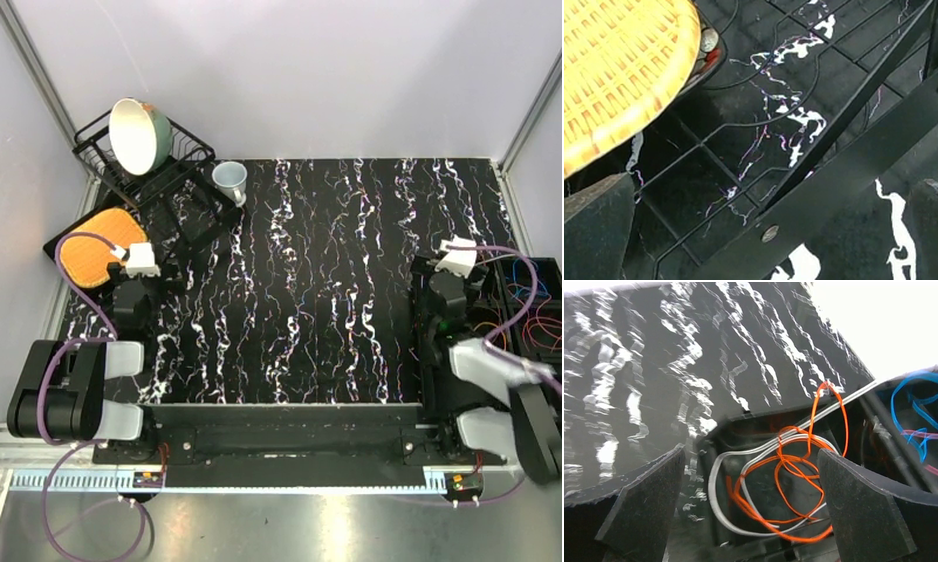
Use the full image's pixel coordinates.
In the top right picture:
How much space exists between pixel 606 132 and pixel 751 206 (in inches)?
3.30

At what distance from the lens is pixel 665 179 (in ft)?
0.852

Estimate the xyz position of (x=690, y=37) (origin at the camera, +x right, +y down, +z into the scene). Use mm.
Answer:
(-27, -47, 221)

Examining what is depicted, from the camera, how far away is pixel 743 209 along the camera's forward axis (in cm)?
24.7

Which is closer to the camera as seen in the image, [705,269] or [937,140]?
[705,269]

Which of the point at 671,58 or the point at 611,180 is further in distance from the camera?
the point at 671,58

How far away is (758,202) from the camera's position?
0.247 meters

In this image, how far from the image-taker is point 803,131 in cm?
26.8

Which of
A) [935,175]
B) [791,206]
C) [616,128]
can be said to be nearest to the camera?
[791,206]

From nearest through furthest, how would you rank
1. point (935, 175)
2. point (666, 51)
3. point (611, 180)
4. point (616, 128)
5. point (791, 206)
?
point (611, 180) < point (791, 206) < point (616, 128) < point (666, 51) < point (935, 175)

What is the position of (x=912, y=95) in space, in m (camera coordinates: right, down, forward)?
(0.061, -0.017, 0.179)

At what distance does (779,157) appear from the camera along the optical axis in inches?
10.27

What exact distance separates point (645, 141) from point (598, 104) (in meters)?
0.057

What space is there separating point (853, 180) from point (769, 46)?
0.442 ft

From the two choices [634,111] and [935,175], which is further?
[935,175]

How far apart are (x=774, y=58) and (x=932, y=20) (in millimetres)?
139

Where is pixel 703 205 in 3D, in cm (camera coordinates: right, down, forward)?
(-2.4, 3.4, 25.0)

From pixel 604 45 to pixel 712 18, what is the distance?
3.68 inches

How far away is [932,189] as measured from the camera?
0.438 feet

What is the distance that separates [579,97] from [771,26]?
0.136 meters

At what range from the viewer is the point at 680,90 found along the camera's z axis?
0.213 m

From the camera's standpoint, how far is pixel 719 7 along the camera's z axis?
1.062 ft

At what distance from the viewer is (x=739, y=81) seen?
28.8 cm
